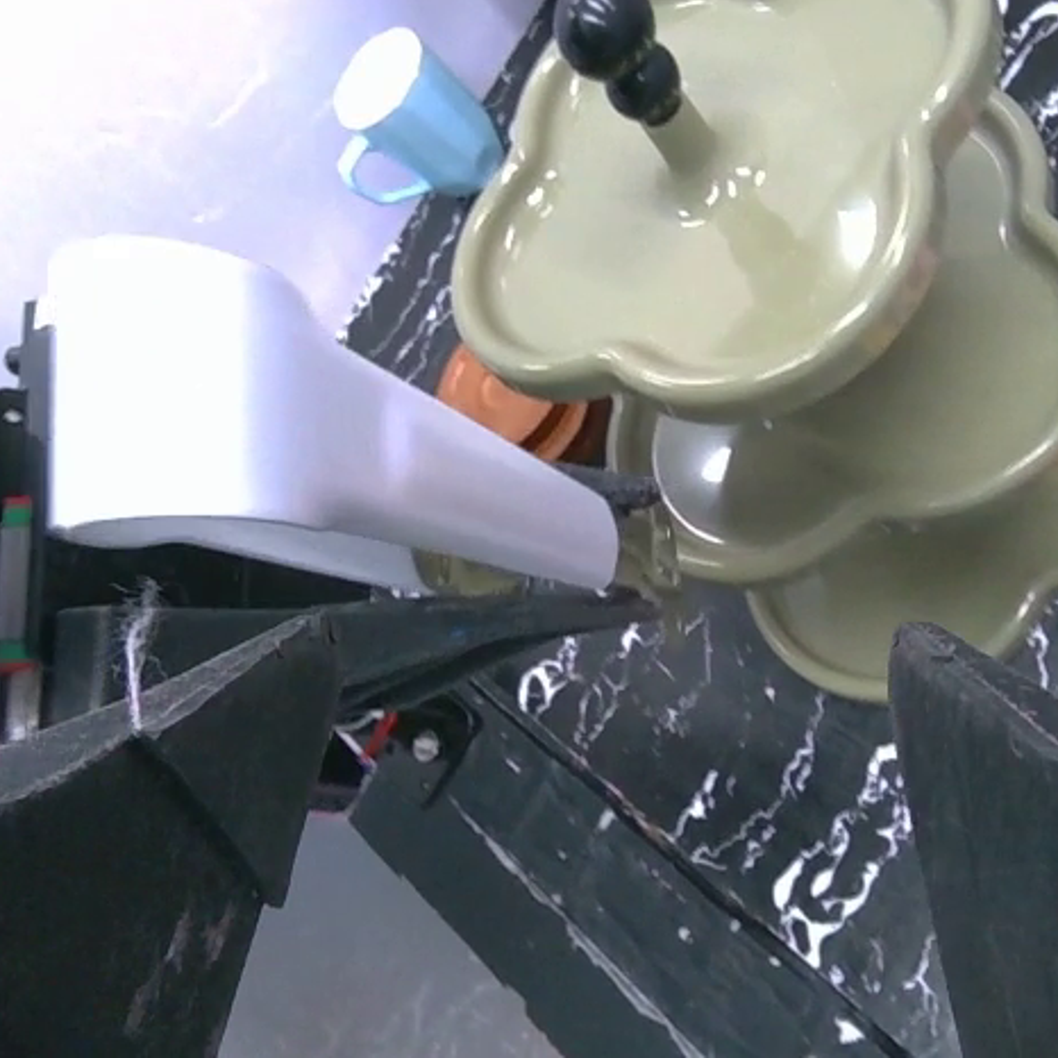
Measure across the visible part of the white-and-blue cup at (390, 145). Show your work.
Physical size ≈ 11.4 cm
Edge pixels: (348, 187), (460, 80)
Size in the image = √((460 - 348)² + (187 - 80)²) = 155 px
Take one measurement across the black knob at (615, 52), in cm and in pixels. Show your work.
Physical size ≈ 2.4 cm
Edge pixels: (575, 70), (653, 37)
Size in the image = √((653 - 575)² + (70 - 37)²) = 85 px
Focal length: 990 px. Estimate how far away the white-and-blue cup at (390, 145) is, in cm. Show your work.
Depth = focal length · physical size / size in the image = 990 · 11.4 / 155 = 72.8 cm
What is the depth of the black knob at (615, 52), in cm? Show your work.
Depth = focal length · physical size / size in the image = 990 · 2.4 / 85 = 28.0 cm
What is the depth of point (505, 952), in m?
0.565
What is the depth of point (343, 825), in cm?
65.8
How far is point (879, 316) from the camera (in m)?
0.274
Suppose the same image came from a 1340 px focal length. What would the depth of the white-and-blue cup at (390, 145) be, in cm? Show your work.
Depth = focal length · physical size / size in the image = 1340 · 11.4 / 155 = 98.6 cm
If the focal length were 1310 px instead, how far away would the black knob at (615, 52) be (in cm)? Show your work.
Depth = focal length · physical size / size in the image = 1310 · 2.4 / 85 = 37.0 cm
